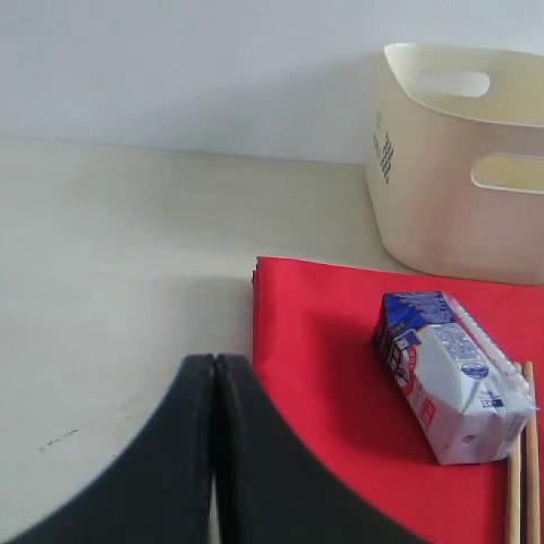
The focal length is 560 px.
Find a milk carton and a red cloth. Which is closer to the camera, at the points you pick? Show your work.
Milk carton: pixel (467, 393), depth ≈ 30.4 cm
Red cloth: pixel (323, 376), depth ≈ 36.6 cm
Compare the depths: 30.4 < 36.6
Answer: milk carton
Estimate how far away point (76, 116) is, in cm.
67.5
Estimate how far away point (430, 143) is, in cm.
42.9
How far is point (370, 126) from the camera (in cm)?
65.3
